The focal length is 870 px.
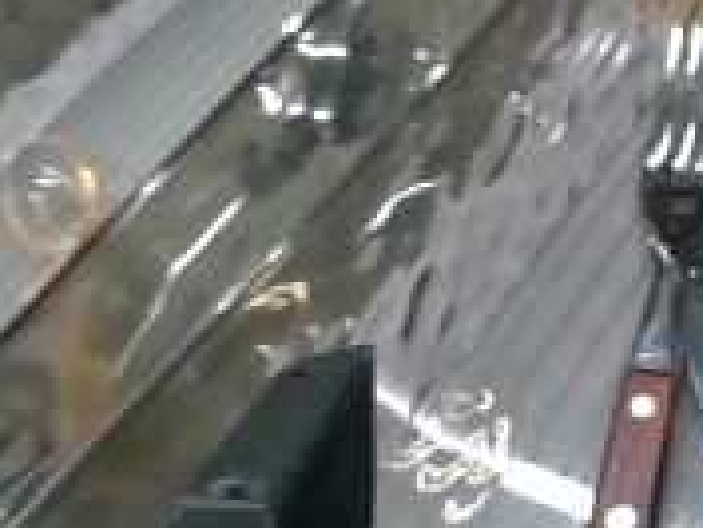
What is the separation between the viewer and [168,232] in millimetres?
181

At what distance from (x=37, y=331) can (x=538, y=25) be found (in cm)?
11.9

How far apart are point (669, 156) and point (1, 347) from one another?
170 mm

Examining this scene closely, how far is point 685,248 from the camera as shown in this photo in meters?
0.21

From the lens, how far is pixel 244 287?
0.15 m

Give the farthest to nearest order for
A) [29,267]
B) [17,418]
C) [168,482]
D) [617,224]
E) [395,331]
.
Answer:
[29,267], [617,224], [395,331], [17,418], [168,482]

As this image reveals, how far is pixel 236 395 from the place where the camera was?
0.515 ft

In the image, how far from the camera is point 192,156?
179 millimetres

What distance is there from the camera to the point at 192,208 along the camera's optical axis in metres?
0.18

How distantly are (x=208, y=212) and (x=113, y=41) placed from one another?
17.8 centimetres

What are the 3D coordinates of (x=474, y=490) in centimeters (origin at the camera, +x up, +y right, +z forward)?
(-5.2, 2.8, 19.5)

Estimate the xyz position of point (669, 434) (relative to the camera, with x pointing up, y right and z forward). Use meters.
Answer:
(-0.037, 0.069, 0.179)

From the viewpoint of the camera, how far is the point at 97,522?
0.14 meters

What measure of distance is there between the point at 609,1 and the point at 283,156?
0.09 m

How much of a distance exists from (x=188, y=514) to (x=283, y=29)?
0.28 m

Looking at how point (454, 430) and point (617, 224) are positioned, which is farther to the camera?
point (617, 224)

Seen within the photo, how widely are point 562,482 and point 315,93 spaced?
10.3cm

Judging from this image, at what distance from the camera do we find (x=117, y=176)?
1.001 feet

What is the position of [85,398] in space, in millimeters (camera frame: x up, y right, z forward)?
(-27, -51, 179)

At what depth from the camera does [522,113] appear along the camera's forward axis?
19.9 centimetres

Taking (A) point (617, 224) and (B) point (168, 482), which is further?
(A) point (617, 224)

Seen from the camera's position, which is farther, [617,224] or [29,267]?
[29,267]

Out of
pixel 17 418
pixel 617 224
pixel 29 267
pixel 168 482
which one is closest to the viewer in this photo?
pixel 168 482
